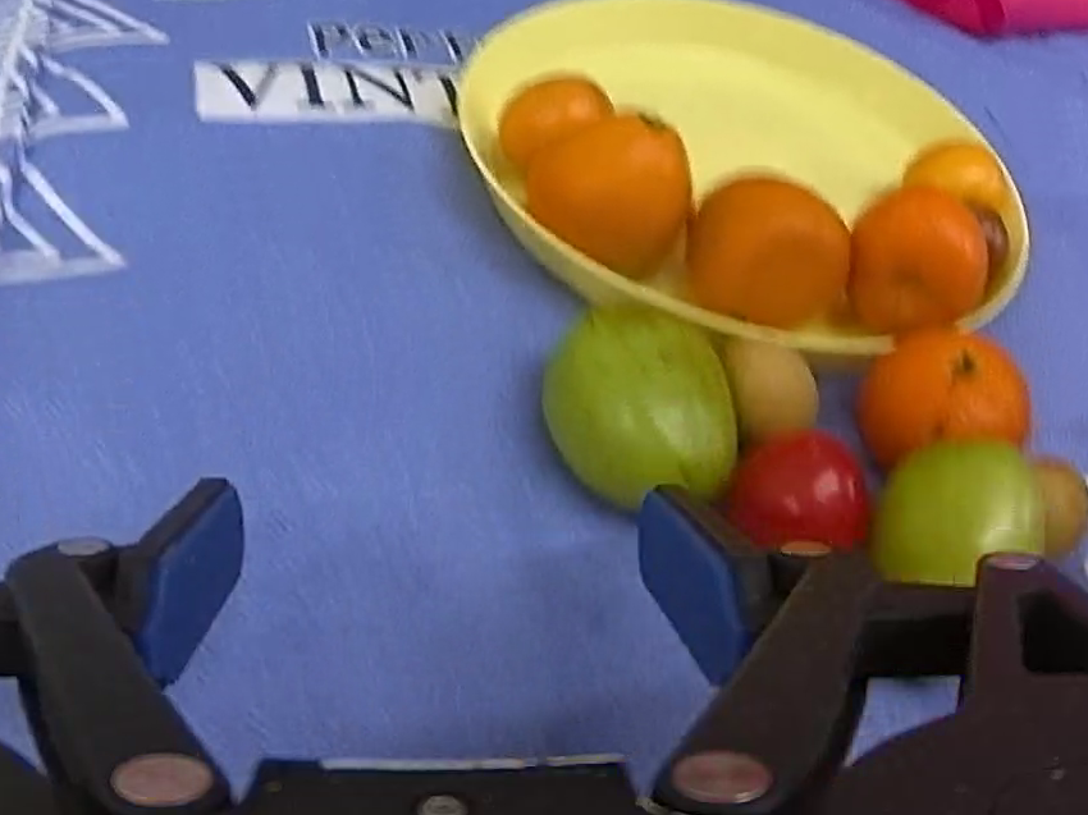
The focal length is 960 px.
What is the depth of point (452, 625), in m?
0.17
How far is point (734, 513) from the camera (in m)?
0.17
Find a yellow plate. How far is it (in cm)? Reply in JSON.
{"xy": [754, 86], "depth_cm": 34.1}
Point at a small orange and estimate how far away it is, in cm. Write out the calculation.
Position in the image: (611, 184)
Edge pixels: (546, 145), (685, 222)
Apparent size = √((685 - 546)² + (222 - 145)²) = 159 px
Real size ≈ 3.9 cm
Distance from the camera = focal length · real size / apparent size = 960 · 3.9 / 159 = 23.5 cm
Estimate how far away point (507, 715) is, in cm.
15.3
